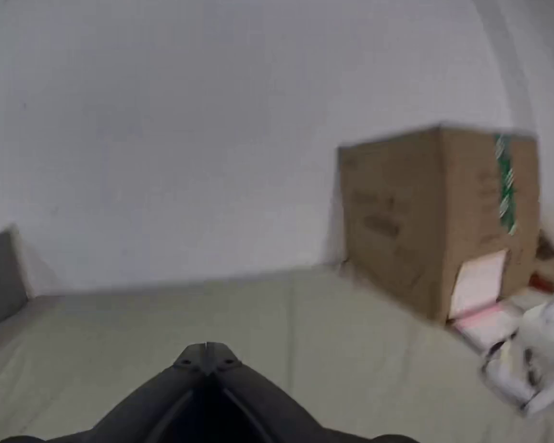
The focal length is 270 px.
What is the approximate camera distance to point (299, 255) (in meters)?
1.170

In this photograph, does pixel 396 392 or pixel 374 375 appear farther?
pixel 374 375

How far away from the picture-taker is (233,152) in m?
1.051

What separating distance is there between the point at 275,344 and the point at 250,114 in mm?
847

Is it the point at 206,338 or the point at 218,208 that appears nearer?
the point at 206,338

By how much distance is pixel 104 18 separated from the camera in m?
0.834

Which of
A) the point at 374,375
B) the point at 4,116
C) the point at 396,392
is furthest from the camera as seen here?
the point at 4,116

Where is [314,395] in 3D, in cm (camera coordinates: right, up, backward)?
(8.8, -31.5, -44.2)

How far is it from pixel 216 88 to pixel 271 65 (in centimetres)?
25.4

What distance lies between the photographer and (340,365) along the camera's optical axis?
1.716 ft

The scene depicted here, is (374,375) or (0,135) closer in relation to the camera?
(374,375)

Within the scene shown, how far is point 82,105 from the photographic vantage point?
87.7 centimetres

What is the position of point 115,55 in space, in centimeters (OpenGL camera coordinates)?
(-63.4, 73.5, -88.0)

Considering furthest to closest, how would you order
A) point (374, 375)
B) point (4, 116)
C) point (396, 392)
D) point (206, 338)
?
point (4, 116)
point (206, 338)
point (374, 375)
point (396, 392)

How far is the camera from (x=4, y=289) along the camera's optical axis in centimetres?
70.1

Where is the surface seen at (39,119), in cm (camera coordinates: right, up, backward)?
(-101.0, 48.7, -82.8)

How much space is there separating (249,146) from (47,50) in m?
1.077

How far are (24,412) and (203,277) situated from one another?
33.19 inches

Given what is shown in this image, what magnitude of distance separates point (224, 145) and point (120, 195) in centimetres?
47.3

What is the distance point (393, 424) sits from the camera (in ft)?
1.147

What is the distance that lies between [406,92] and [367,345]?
1.165 meters

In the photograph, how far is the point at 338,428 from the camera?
1.172 ft

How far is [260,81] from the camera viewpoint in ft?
3.397
